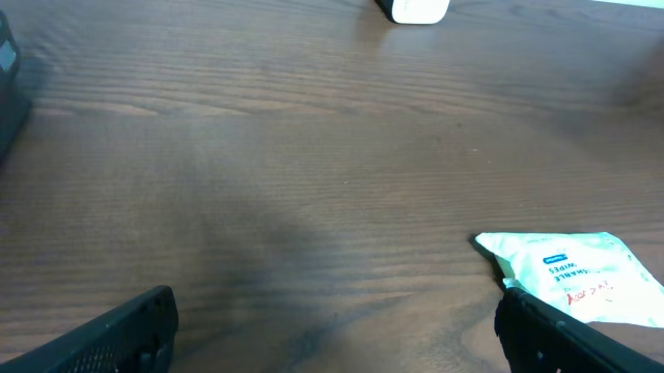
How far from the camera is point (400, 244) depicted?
24.6 cm

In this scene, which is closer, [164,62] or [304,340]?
[304,340]

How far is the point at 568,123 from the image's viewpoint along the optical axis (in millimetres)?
388

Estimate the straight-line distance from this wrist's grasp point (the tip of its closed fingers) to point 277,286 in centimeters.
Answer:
12.2

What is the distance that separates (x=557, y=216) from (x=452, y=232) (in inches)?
4.36

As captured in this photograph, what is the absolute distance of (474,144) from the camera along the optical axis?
0.331 meters

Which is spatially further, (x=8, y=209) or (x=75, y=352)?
(x=8, y=209)

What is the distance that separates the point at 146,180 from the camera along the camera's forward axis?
0.235m

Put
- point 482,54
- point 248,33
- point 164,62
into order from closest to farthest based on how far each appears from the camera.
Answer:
point 164,62, point 248,33, point 482,54

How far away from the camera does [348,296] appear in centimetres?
21.4

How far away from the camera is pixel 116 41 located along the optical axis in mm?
316

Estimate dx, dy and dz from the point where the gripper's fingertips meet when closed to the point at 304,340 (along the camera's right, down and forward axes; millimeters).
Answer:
(-16, 55, 98)

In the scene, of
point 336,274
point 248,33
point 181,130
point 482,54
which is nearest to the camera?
point 336,274

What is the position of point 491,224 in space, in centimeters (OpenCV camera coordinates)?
(12.8, 3.0, 27.4)

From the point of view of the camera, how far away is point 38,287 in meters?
0.182

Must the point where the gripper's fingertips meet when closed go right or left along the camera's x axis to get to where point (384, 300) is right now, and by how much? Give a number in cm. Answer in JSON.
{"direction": "right", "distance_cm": 3.3}

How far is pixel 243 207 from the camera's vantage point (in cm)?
23.7

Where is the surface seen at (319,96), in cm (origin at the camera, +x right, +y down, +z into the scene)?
(-1.5, -8.7, 32.6)

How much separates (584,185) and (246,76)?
34.6 centimetres

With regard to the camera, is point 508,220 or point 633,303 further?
point 508,220

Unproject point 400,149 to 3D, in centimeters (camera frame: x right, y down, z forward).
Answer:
(6.0, -3.4, 30.5)

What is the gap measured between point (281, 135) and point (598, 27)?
0.649 m

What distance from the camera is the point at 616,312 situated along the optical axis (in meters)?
0.224

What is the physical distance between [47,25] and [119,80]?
0.103 metres

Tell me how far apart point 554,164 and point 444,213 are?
15.6 centimetres

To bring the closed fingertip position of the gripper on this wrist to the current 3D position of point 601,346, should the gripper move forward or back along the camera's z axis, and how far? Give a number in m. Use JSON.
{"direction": "back", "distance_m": 0.034}

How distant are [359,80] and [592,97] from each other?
1.054 ft
